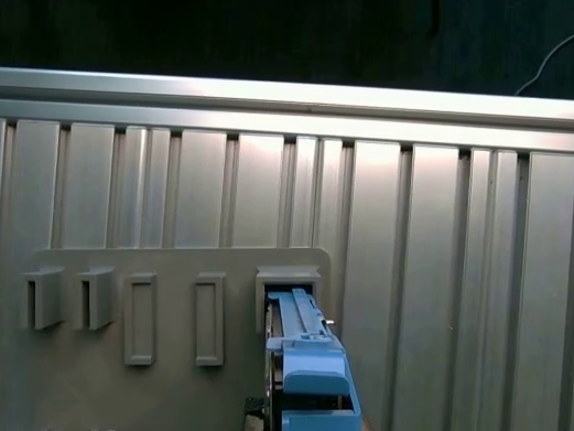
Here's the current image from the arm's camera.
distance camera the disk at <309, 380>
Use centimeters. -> Around 11.1 centimeters.
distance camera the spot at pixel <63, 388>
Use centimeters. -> Around 29.1 centimeters.
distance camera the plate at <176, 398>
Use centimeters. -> Around 28.9 centimeters.
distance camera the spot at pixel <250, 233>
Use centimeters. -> Around 29.9 centimeters.
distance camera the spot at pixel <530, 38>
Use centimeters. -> Around 113.4 centimeters.
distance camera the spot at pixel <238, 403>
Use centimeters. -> Around 28.9 centimeters.
